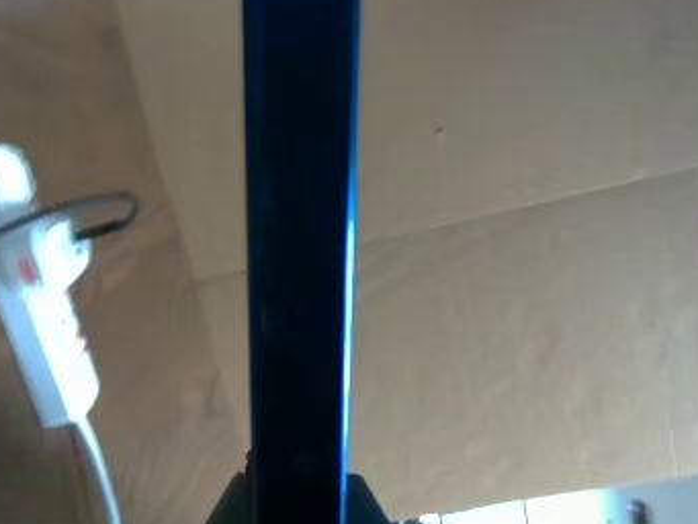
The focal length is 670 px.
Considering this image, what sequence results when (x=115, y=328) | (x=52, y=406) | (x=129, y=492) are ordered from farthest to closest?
1. (x=115, y=328)
2. (x=129, y=492)
3. (x=52, y=406)

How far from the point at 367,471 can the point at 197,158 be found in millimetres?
506

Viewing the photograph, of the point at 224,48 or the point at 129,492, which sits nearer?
the point at 129,492

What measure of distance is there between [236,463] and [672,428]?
1.957ft

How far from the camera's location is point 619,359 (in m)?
0.898

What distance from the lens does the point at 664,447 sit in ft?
3.024

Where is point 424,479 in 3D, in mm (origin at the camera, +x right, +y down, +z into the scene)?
(107, 313, 959)

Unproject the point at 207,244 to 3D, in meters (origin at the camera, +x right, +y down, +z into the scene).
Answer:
(-0.196, -0.024, 0.910)

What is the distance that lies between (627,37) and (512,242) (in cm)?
27.4

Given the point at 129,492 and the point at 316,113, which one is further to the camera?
the point at 129,492

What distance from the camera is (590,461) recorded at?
934 mm

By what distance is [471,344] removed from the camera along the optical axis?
909 mm

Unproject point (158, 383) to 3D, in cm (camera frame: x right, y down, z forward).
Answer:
(-21.1, 13.5, 72.1)

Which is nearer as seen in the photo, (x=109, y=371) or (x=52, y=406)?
(x=52, y=406)

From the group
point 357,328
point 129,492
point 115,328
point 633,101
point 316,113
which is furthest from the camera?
point 357,328

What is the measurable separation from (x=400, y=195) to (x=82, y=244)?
47.6 centimetres

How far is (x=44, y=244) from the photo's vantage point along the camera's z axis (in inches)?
17.28

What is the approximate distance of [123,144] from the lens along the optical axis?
782mm

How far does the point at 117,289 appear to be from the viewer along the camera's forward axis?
67.1cm

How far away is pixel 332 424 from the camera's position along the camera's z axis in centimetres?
6.4

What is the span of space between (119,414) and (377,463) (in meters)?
0.454

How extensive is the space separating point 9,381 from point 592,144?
2.299 ft

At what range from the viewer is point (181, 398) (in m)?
0.781
